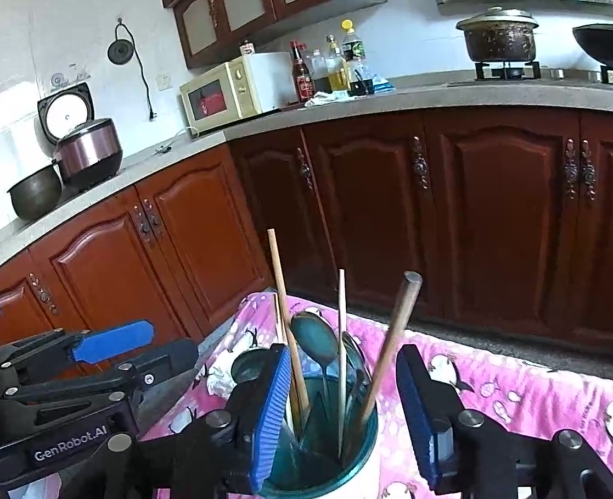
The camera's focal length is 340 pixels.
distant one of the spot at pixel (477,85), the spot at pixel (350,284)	the spot at pixel (350,284)
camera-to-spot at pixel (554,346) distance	84.1 cm
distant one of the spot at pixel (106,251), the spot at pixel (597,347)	the spot at pixel (106,251)
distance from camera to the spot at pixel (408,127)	82.1 cm
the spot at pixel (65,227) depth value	86.1 cm
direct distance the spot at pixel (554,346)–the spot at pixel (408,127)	82.3 cm
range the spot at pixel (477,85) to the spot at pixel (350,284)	83.5 cm
